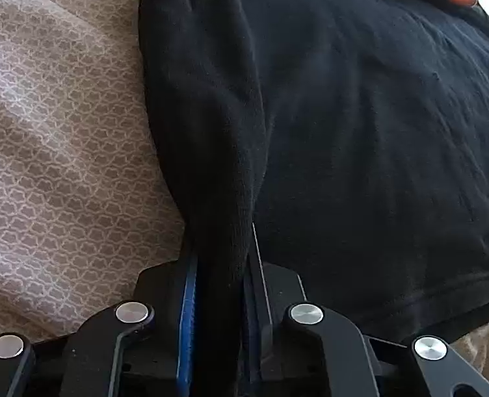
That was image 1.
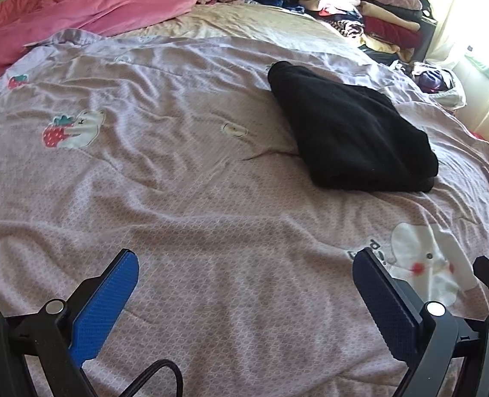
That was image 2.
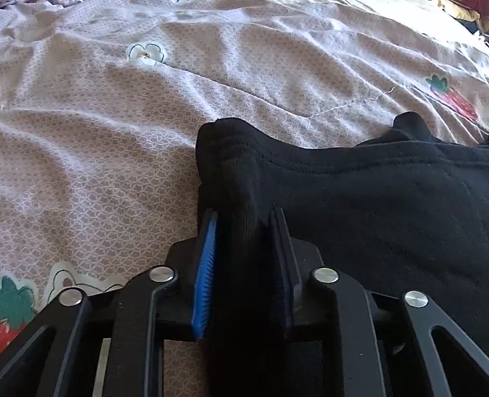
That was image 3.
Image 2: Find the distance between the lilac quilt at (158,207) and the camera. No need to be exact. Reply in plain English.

It's 23 centimetres away.

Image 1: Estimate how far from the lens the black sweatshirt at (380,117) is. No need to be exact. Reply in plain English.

I'd say 19 centimetres.

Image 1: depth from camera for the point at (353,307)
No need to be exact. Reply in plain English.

Close to 15 centimetres.

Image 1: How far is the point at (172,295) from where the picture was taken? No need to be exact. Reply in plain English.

Estimated at 9 centimetres.

